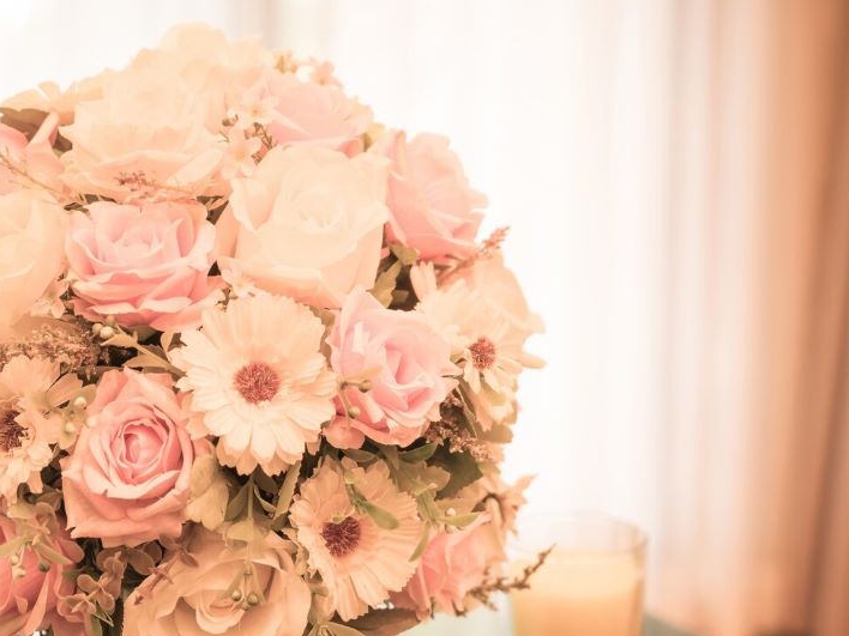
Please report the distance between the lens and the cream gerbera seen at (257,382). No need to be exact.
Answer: about 73 centimetres
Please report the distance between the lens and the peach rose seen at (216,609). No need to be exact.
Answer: about 74 centimetres
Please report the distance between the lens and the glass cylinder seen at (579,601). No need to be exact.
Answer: about 99 centimetres
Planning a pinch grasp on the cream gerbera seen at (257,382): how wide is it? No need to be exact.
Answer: about 7 centimetres
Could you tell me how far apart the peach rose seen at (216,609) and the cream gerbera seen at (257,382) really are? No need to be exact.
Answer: about 10 centimetres
